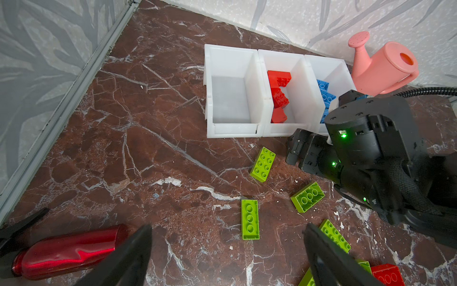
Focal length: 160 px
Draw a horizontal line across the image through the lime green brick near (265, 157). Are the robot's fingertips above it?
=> No.
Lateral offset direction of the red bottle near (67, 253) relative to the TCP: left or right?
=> Left.
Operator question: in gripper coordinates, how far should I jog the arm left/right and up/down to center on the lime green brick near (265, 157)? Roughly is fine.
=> 85 mm to the right / 94 mm down.
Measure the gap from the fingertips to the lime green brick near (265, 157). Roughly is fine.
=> About 264 mm.
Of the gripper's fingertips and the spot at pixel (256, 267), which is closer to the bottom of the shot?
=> The spot at pixel (256, 267).
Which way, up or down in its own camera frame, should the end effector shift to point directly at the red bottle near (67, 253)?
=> Down.
